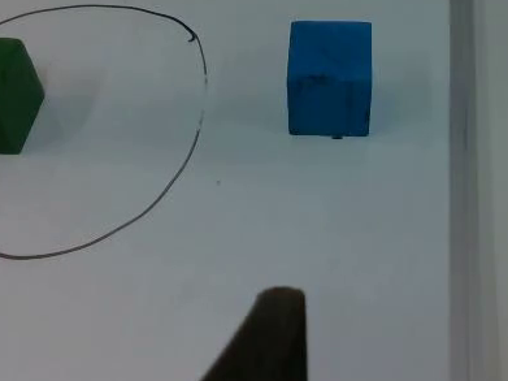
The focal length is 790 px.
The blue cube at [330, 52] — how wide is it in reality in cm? 4.7
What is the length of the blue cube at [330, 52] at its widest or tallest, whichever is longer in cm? 6.8
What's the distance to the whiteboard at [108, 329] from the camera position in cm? 40.3
